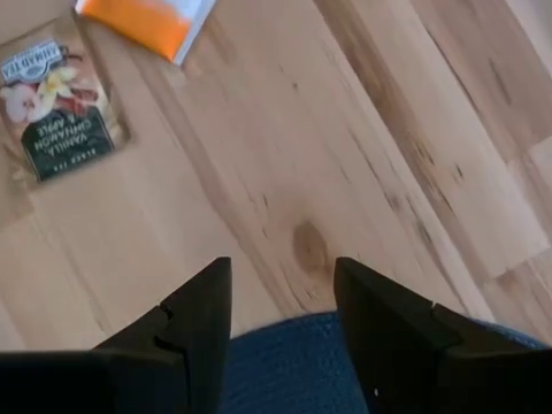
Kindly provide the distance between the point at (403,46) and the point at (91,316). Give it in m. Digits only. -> 0.212
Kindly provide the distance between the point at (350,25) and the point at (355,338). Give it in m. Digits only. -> 0.165
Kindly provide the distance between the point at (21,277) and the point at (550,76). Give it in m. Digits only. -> 0.291
